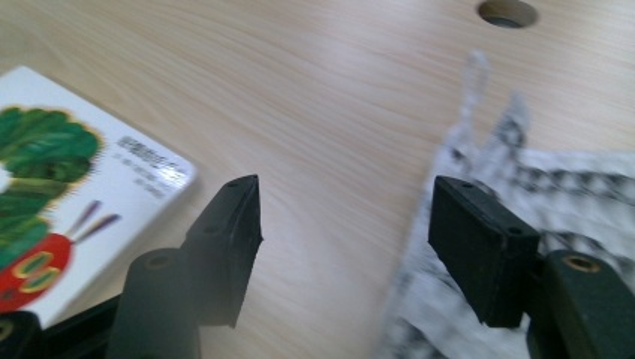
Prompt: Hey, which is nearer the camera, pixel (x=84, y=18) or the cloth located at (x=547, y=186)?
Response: The cloth located at (x=547, y=186)

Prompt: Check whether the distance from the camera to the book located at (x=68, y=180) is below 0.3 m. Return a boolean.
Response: True

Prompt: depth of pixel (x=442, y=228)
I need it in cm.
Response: About 9.1 cm

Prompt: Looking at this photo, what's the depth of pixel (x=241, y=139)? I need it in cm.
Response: About 20.3 cm

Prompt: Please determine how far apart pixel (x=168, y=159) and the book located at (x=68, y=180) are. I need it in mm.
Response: About 53 mm

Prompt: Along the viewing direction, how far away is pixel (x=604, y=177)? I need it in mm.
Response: About 171 mm

